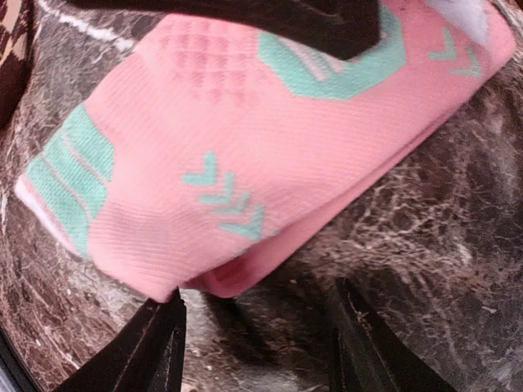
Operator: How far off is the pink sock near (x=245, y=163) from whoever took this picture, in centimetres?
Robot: 8.1 cm.
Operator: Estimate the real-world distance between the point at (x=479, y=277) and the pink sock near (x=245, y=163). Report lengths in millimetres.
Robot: 97 mm.
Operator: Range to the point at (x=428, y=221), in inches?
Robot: 3.3 in.
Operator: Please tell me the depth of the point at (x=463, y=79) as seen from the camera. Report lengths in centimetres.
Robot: 6.5 cm.
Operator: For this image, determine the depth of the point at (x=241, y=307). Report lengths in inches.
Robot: 3.9 in.
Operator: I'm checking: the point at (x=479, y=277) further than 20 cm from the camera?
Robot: No.
